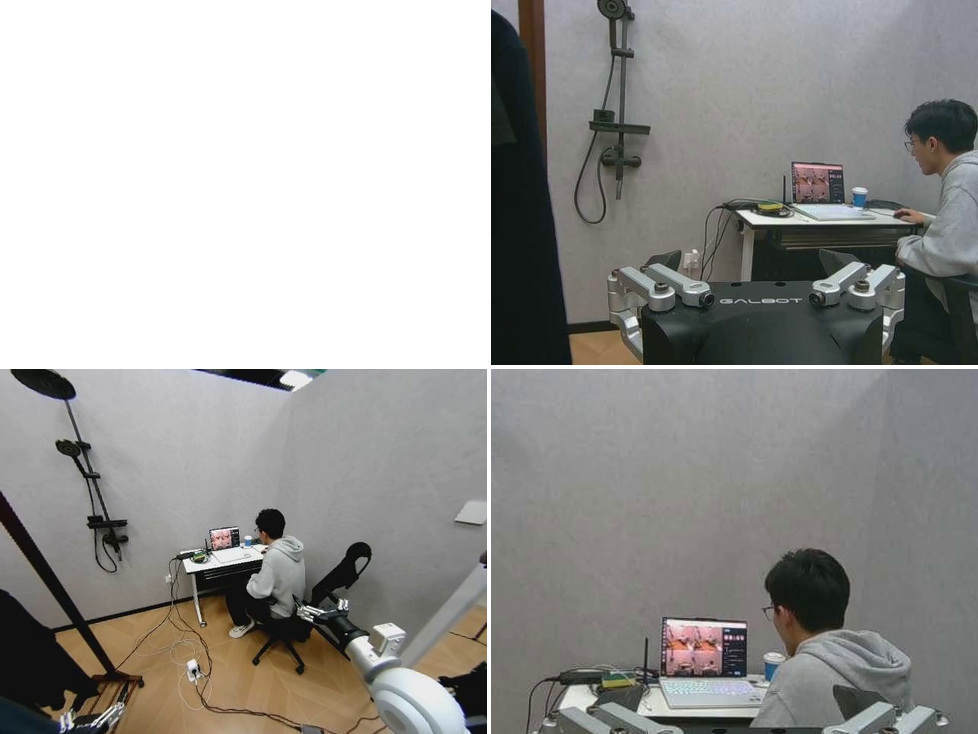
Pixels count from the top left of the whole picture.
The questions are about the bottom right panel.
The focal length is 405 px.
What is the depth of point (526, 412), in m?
1.54
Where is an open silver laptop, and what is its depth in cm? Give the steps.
Pixel: (705, 664)
Edges: (661, 663), (746, 663)
Size in the image = 746 − 661 = 85 px
Physical size ≈ 34.1 cm
Depth = focal length × physical size ÷ size in the image = 405 × 34.1 ÷ 85 = 162.5 cm
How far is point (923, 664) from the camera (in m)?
1.47
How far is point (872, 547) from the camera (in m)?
1.85
